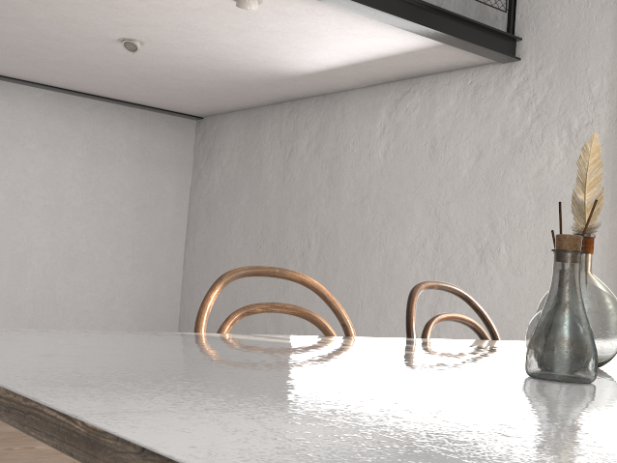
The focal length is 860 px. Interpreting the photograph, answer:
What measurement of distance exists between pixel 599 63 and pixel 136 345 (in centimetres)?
455

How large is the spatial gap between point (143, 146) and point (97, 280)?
140 centimetres

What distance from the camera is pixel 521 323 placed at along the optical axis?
545cm

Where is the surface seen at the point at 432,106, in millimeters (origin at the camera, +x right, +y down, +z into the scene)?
(908, -912, 6248)

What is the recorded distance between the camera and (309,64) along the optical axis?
626cm

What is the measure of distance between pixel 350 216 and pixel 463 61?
5.32ft

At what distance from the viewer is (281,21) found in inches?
208

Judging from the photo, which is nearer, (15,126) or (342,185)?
(342,185)

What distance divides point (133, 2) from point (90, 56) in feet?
5.16

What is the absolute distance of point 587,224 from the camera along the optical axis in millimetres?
1385

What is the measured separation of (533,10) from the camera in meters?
5.61

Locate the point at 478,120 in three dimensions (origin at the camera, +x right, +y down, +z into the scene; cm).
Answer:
(117, -77, 589)

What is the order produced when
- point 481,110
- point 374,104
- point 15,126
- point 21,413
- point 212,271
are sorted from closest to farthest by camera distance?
point 21,413 < point 481,110 < point 374,104 < point 15,126 < point 212,271

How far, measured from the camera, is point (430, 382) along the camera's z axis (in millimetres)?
1081

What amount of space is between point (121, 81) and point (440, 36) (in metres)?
3.22

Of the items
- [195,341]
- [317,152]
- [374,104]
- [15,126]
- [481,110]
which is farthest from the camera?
[15,126]

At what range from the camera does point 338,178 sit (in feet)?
23.0

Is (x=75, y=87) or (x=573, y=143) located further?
(x=75, y=87)

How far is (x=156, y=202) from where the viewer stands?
863 cm

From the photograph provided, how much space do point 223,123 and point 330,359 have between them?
7.35 m

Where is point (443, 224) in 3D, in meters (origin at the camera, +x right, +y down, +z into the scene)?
(0.96, -0.05, 6.06)

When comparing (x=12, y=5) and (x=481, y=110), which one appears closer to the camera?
(x=12, y=5)

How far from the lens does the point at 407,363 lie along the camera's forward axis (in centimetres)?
131
